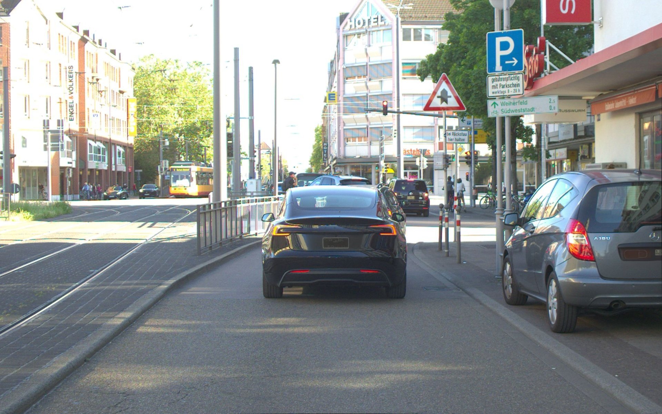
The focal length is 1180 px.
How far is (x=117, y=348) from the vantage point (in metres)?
11.0

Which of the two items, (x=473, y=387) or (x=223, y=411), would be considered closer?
(x=223, y=411)

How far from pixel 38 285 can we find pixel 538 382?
31.0 ft

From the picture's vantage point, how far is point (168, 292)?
15.4m

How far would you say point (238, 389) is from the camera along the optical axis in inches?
341

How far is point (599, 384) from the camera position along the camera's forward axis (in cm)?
900

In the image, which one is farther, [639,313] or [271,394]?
[639,313]

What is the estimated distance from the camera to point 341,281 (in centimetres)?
1413

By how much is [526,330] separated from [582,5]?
49.7 feet

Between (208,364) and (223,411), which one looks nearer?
(223,411)

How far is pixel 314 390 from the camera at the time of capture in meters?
8.77

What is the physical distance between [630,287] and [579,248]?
2.01 ft

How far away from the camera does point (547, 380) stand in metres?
9.18

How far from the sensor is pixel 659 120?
23354mm

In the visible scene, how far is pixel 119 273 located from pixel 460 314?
676 centimetres

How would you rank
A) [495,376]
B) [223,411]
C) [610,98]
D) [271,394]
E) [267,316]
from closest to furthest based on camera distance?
1. [223,411]
2. [271,394]
3. [495,376]
4. [267,316]
5. [610,98]

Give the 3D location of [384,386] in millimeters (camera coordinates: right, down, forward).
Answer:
(421, 1373, 8872)

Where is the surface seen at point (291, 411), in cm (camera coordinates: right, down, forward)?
(-25, 139, 789)

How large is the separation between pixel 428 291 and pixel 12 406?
9.47m

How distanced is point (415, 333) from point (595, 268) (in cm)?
197

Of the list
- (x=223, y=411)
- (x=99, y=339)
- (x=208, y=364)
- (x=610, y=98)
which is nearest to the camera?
(x=223, y=411)

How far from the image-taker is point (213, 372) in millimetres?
9540

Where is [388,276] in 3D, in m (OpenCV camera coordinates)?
(0.72, 0.88, 14.16)
